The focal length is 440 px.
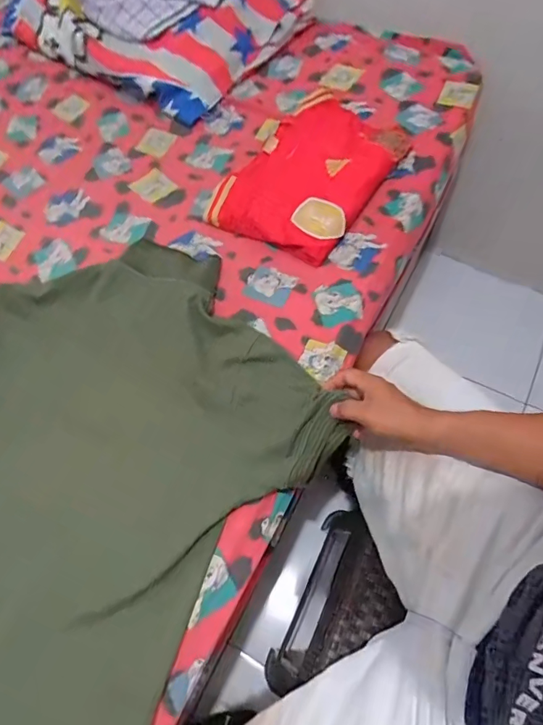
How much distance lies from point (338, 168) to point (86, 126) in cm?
50.3

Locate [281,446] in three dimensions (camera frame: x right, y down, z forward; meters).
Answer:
(0.013, 0.103, 0.539)

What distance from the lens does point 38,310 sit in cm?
61.0

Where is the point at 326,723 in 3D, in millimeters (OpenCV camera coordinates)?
(52, 340, 412)

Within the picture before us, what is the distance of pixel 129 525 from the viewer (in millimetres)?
529

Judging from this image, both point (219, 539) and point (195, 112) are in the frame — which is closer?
point (219, 539)

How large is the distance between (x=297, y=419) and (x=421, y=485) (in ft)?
0.53

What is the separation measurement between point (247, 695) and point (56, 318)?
0.79 meters

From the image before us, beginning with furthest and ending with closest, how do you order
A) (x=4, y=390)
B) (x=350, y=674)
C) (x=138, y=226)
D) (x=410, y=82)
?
1. (x=410, y=82)
2. (x=138, y=226)
3. (x=4, y=390)
4. (x=350, y=674)

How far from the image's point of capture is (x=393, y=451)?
55.0 centimetres

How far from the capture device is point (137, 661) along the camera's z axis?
44.8 centimetres

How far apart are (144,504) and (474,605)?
378mm

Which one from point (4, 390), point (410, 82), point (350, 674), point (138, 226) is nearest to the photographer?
point (350, 674)

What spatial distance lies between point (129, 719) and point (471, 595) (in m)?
0.35

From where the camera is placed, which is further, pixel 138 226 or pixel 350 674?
pixel 138 226

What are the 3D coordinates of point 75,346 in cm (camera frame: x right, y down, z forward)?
(-27.4, -2.3, 61.1)

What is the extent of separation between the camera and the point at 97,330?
0.61 m

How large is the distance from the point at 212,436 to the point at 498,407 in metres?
0.87

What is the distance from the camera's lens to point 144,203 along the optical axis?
71.9 centimetres

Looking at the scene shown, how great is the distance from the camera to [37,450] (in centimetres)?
58.4

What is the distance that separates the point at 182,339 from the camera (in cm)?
60.6

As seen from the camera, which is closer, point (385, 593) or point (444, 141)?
point (385, 593)

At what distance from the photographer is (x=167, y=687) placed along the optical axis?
44.5 centimetres
